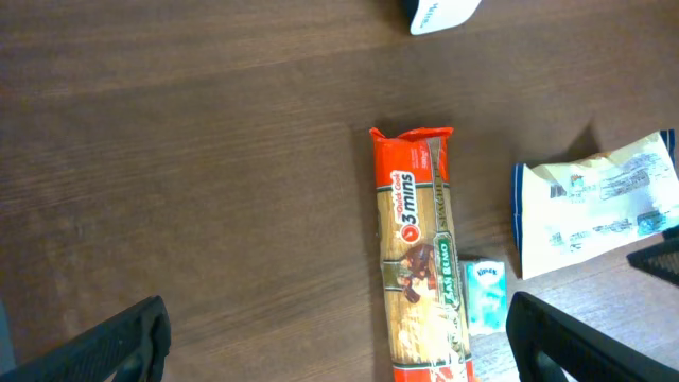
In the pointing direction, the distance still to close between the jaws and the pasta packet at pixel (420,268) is 0.211 meters.
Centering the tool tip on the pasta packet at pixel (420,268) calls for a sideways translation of 0.082 meters to the right.
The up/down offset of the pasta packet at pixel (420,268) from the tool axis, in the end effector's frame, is 0.153 meters down.
